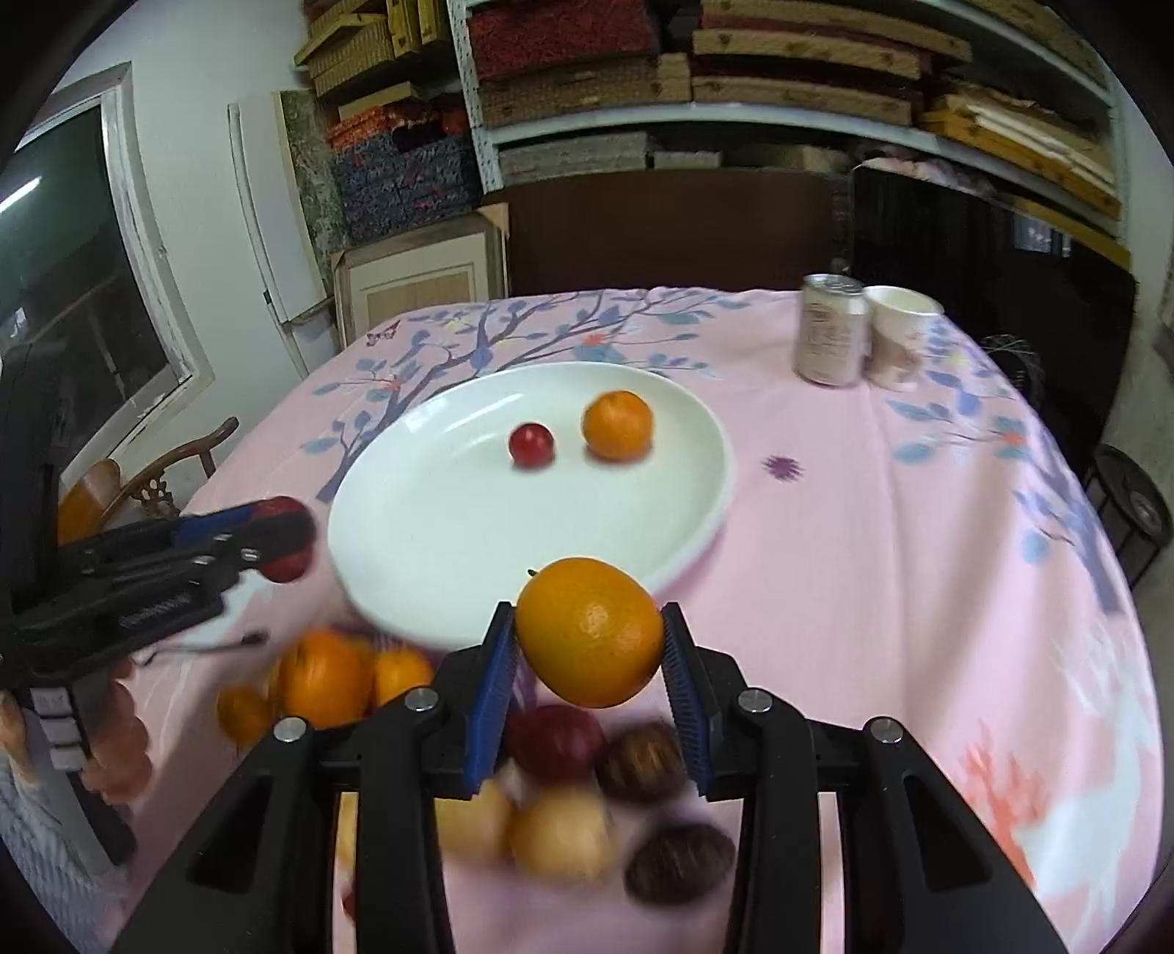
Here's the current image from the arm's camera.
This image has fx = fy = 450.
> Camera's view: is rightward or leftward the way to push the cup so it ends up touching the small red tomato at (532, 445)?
leftward
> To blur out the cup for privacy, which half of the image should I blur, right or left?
right
